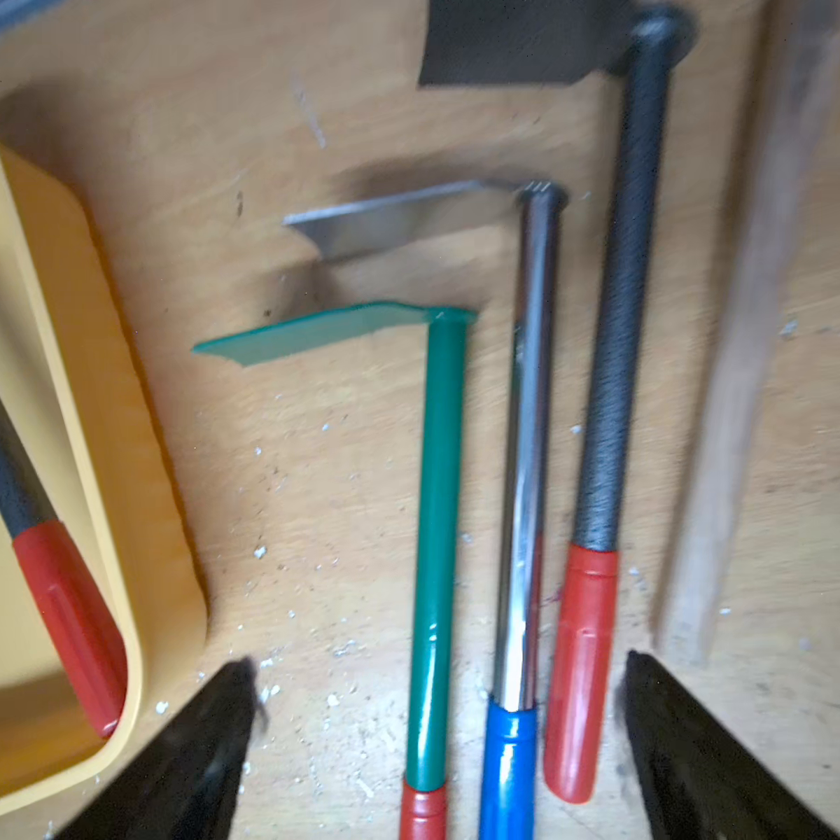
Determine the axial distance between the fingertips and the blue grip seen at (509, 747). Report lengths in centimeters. 7.6 centimeters
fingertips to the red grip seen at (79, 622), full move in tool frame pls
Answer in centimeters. 17.8 centimeters to the left, 10.6 centimeters down, 10.6 centimeters forward
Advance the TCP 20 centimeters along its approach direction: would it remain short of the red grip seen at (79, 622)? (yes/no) No
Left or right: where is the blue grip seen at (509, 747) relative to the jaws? Right
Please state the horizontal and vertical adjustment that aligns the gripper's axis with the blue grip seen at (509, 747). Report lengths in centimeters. 3.9 centimeters to the right, 15.1 centimeters down
